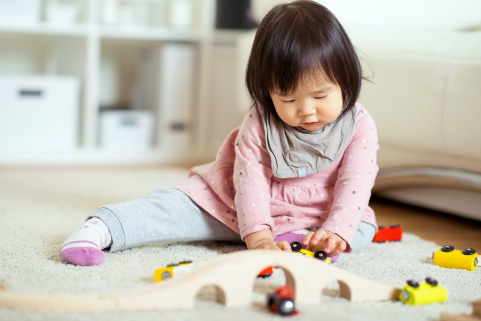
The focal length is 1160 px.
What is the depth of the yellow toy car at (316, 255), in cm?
157.6
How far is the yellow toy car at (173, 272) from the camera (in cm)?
147.2
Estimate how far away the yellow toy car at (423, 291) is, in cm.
143.1
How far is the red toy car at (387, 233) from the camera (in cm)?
178.3
